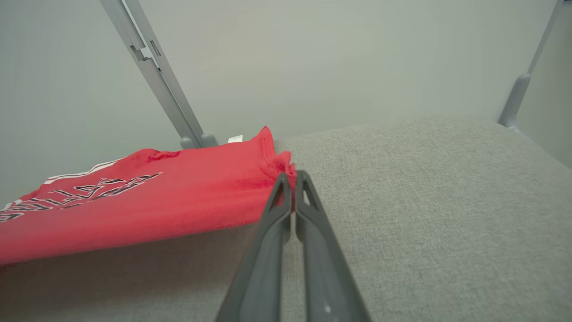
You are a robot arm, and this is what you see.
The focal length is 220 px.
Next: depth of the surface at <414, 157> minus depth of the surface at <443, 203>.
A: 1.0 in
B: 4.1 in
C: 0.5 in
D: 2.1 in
D

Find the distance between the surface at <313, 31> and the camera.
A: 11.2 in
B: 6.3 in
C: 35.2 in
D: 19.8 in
D

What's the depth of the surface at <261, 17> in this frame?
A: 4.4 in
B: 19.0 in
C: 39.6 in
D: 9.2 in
B

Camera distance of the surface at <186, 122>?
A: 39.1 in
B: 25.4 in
B

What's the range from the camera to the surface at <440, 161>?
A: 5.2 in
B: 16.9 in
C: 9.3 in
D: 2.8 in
C

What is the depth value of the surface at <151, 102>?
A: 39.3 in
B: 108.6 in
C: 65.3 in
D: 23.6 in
D

